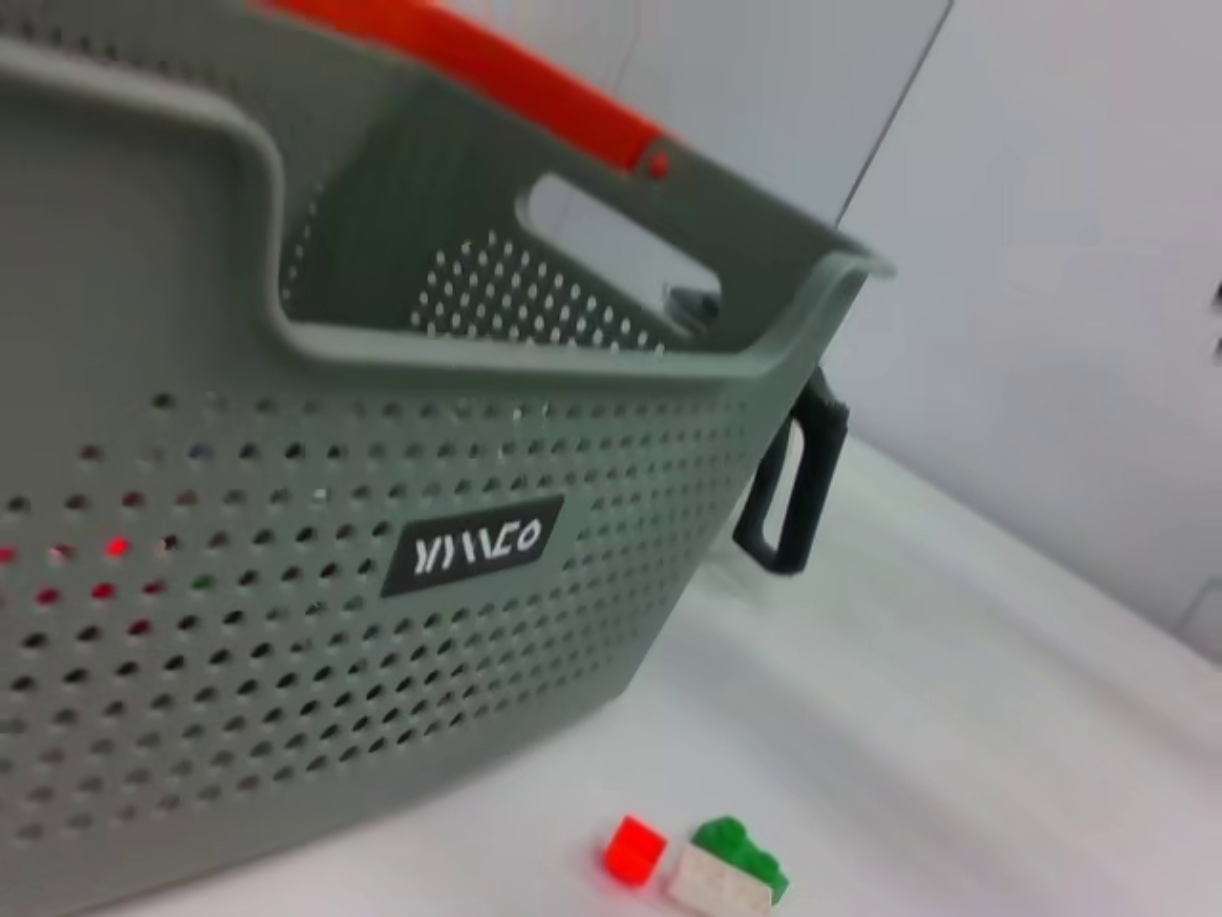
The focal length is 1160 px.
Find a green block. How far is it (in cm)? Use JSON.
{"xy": [722, 835], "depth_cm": 39.7}
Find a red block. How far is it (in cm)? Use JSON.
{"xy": [634, 851], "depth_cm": 36.9}
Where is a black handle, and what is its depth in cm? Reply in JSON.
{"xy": [816, 411], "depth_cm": 56.2}
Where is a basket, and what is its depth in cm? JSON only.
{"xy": [329, 549], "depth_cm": 25.5}
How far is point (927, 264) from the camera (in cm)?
94.7
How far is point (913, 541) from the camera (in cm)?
79.5
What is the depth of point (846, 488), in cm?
84.2
